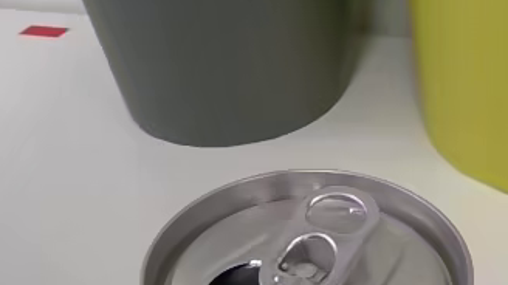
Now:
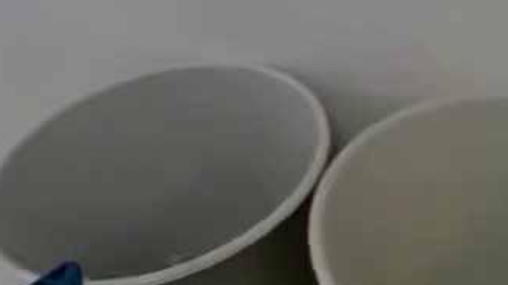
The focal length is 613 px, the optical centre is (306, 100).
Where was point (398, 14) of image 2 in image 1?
out of view
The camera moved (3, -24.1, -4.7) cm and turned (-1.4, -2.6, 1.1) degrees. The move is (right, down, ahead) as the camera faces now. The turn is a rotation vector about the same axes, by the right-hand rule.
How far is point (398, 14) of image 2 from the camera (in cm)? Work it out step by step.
Match in image 1: out of view, so can't triangulate
Depth ≈ 36.7 cm
